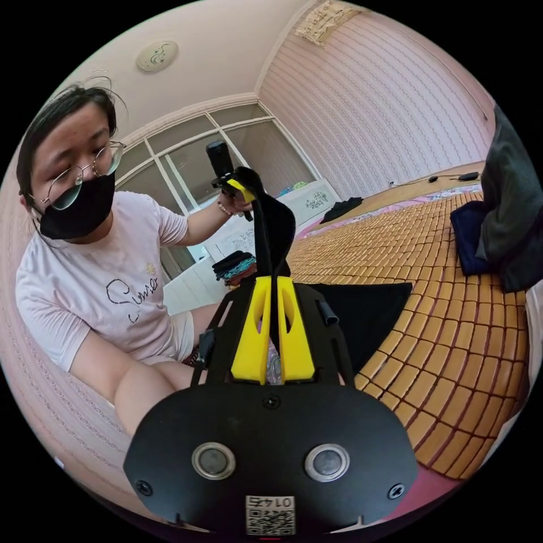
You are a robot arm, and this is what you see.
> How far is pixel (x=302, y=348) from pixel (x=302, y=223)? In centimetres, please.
roughly 191.7 centimetres
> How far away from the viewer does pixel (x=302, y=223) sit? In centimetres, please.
roughly 182.5 centimetres
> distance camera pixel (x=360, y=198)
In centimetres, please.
roughly 152.9 centimetres
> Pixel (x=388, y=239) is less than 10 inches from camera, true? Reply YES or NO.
NO
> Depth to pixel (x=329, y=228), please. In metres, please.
roughly 1.205 metres
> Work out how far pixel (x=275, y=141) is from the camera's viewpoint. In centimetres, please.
roughly 197.6 centimetres
